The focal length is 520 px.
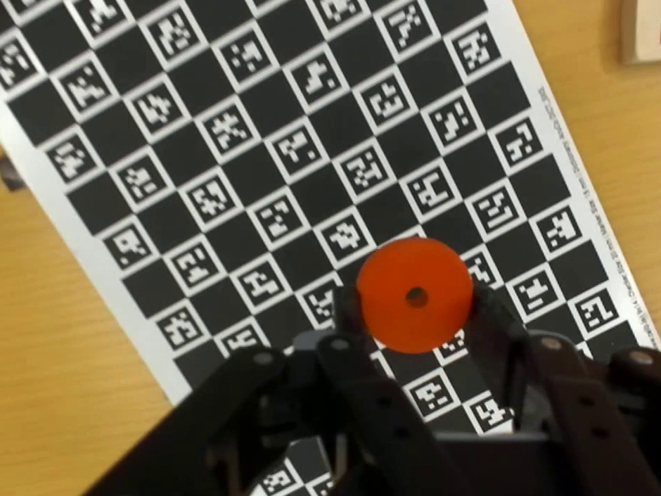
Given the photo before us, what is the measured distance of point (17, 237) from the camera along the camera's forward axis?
0.23 meters

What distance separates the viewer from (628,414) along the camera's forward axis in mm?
116

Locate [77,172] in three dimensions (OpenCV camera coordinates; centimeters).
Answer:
(-10.1, -3.0, 20.5)

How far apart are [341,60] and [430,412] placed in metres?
0.15

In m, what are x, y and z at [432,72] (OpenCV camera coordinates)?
(0.040, -0.068, 0.202)

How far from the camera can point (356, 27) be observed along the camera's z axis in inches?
7.80

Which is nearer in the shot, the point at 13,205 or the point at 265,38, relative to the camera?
the point at 265,38

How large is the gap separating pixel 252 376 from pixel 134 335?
0.418 feet

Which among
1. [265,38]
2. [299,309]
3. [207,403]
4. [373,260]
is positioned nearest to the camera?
[207,403]

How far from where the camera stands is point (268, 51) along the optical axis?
0.652 ft

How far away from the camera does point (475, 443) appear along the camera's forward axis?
9.5 centimetres

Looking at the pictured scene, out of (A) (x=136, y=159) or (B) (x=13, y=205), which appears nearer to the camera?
(A) (x=136, y=159)

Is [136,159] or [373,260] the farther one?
[136,159]

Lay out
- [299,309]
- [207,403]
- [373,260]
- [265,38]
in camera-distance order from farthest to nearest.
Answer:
[299,309], [265,38], [373,260], [207,403]

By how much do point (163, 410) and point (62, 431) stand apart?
0.05 metres

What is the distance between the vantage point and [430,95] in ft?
0.67

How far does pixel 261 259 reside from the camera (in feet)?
0.70

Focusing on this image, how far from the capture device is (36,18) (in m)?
0.19

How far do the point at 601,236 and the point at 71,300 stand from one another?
236 mm

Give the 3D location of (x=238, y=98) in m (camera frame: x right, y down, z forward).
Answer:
(-0.036, -0.059, 0.202)

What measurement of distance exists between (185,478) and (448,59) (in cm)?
17.6

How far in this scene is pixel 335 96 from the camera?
0.20 meters

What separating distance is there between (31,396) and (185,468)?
20.8 cm
